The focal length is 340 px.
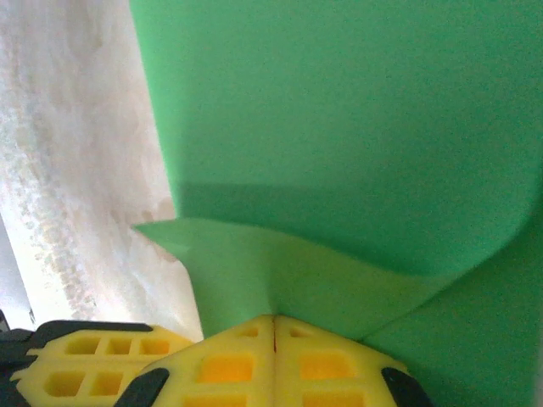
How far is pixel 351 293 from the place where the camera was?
0.072 meters

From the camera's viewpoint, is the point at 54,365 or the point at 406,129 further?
the point at 54,365

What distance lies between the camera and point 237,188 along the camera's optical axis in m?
0.091

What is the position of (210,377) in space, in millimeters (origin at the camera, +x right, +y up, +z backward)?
(-13, -37, -71)

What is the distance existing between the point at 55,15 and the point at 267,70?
13.3cm

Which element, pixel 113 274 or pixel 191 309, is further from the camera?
pixel 113 274

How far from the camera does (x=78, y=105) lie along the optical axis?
0.158 metres

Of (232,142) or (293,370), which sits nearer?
(293,370)

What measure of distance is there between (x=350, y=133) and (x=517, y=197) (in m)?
0.028

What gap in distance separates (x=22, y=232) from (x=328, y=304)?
1.455 ft

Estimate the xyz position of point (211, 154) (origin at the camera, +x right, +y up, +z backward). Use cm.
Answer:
(-1.7, 1.5, -9.5)

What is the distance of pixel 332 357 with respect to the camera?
0.070 metres

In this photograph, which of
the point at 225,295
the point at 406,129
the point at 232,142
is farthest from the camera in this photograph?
the point at 225,295

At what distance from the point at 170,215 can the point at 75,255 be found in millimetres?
164

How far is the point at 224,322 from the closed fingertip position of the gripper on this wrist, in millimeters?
27

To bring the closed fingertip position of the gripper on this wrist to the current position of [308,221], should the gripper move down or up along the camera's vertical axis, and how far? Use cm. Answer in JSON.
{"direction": "up", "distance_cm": 3.2}

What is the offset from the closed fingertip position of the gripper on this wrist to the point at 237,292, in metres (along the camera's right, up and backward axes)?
(-0.011, 0.009, -0.009)

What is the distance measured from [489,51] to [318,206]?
0.131 feet

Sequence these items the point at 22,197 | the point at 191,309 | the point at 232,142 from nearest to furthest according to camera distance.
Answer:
the point at 232,142 < the point at 191,309 < the point at 22,197

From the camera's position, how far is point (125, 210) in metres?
0.152

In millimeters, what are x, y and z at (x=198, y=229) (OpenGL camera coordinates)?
(-24, -7, -108)

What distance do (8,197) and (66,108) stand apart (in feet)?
1.014

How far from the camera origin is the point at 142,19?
0.101 meters

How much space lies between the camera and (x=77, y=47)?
14.0 centimetres

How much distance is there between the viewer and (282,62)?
70 millimetres

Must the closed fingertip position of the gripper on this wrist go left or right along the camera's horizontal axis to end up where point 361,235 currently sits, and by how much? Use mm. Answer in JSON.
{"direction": "right", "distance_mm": 17}

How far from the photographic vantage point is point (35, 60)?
185mm
